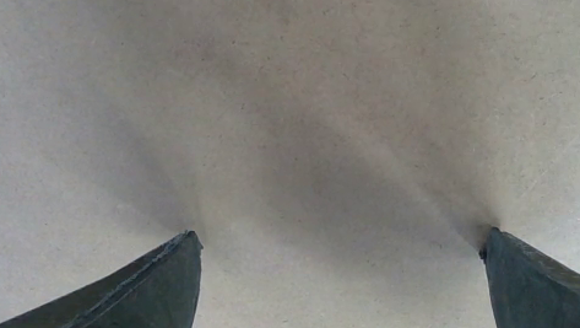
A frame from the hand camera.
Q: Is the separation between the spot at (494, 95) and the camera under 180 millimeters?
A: yes
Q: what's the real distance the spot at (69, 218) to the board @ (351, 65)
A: 9.4 centimeters
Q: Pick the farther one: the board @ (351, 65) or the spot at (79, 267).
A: the spot at (79, 267)
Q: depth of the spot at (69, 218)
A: 16.0 centimeters
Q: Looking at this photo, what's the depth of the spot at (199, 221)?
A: 15.5 centimeters
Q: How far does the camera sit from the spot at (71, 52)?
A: 13.3 centimeters
